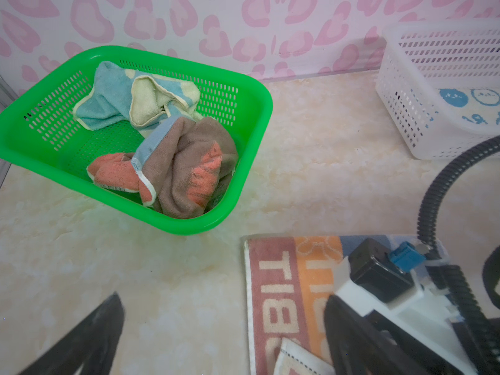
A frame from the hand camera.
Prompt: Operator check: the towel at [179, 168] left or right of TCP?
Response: Left

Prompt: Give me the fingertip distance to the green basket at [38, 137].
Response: 41.8 centimetres

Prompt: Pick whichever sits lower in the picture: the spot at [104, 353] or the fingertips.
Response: The spot at [104, 353]

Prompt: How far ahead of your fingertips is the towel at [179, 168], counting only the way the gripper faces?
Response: 19.5 centimetres

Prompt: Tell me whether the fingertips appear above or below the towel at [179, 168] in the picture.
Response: Below

